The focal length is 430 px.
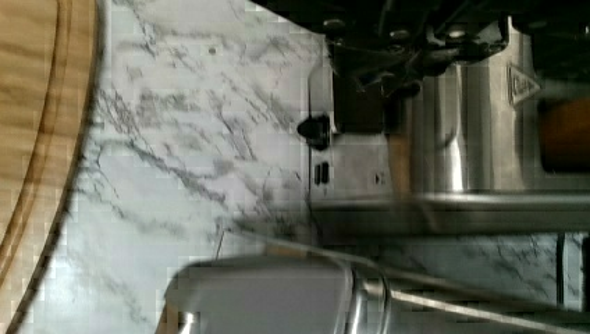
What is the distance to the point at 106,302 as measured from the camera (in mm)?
316

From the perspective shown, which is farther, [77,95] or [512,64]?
[77,95]

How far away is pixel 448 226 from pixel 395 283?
6.2 centimetres

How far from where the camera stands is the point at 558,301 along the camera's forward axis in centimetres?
43.5

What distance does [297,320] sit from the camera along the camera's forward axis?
14.2 cm

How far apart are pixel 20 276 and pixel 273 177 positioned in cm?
19.2

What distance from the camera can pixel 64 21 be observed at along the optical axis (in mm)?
316

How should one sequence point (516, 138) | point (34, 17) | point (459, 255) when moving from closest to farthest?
point (516, 138), point (34, 17), point (459, 255)

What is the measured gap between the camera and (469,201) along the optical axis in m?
0.205

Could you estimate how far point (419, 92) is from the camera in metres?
0.216

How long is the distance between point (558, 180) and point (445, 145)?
2.36 inches

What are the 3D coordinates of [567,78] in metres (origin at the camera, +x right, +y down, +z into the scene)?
(0.134, -0.043, 0.218)

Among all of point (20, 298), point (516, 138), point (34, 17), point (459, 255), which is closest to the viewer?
point (516, 138)

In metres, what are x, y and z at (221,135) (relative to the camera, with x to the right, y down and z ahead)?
(-0.066, -0.023, 0.356)

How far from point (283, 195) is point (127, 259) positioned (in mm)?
130

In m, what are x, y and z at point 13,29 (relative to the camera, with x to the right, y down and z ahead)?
(-0.205, -0.094, 0.304)

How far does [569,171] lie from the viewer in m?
0.214

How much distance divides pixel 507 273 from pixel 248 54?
322 millimetres

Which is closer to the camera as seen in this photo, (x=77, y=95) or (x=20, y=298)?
(x=20, y=298)

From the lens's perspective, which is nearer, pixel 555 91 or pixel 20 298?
pixel 555 91

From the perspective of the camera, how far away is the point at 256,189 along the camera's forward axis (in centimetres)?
35.9

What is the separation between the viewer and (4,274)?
0.935ft

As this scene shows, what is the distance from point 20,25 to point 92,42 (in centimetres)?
4.9
